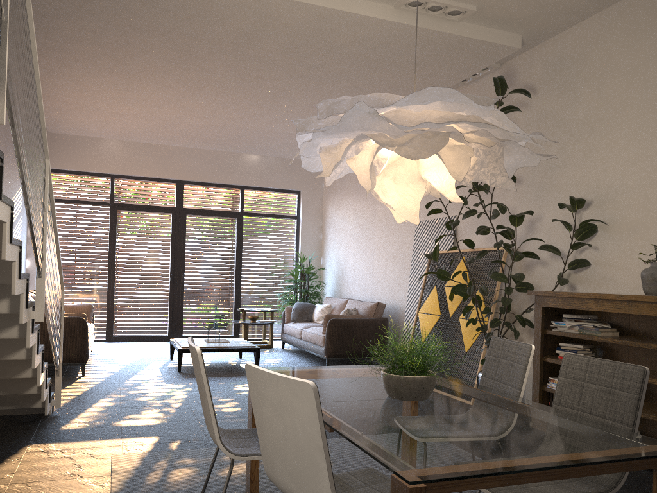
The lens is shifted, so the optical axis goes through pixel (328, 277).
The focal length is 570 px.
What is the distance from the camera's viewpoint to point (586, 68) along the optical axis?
4.93 meters

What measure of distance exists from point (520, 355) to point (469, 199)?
3.88m

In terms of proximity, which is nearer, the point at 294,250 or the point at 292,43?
the point at 292,43

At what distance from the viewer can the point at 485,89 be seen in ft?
20.6

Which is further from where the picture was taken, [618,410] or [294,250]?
[294,250]

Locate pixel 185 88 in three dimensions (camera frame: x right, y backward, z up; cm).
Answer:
(-169, -674, 225)

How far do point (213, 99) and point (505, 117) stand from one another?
18.5ft

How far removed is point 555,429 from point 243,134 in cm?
770

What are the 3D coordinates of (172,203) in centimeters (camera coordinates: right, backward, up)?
(-282, -1029, 134)

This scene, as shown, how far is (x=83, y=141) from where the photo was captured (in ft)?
31.5

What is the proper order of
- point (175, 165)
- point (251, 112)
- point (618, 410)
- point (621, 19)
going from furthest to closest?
point (175, 165), point (251, 112), point (621, 19), point (618, 410)

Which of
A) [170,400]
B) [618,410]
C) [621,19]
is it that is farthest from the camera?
[170,400]

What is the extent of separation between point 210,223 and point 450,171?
881 cm

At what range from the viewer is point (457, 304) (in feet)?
20.7

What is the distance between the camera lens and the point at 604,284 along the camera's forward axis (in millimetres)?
4679

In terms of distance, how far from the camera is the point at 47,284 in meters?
3.74

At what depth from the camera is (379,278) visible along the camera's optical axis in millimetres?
8660

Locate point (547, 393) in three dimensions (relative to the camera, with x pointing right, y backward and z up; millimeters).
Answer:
(1875, -4862, -993)

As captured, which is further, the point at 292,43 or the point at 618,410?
the point at 292,43

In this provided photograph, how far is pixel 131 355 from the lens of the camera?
8292 millimetres

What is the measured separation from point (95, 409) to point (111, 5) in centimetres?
343

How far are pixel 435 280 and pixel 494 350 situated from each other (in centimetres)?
376

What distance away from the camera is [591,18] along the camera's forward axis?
4900mm
